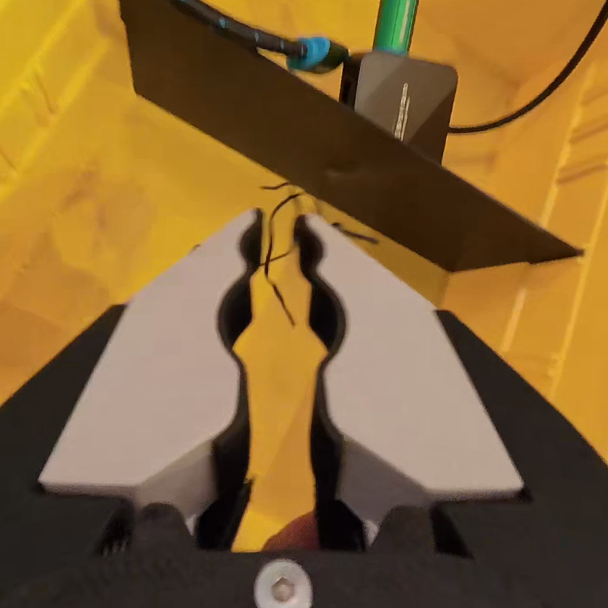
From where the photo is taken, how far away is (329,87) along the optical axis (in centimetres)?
24.7

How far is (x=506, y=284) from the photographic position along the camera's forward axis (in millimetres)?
220

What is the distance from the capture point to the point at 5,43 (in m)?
0.12

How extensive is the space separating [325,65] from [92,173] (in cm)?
11.2

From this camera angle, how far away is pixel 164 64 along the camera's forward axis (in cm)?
17.9

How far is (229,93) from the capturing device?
180mm

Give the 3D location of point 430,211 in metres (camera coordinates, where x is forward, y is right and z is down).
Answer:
(0.206, 0.054, -0.041)

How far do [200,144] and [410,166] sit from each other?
102 mm

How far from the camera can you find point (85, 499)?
0.06m

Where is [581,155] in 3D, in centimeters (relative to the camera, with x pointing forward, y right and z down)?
(21.7, 12.4, -6.9)

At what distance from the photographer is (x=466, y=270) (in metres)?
0.25

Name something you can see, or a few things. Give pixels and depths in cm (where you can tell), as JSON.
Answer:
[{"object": "dark divider", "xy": [266, 120], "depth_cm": 18.8}, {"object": "green-collared cable", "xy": [395, 15]}, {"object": "blue-collared cable", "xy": [309, 51]}]

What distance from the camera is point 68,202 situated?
0.20 metres
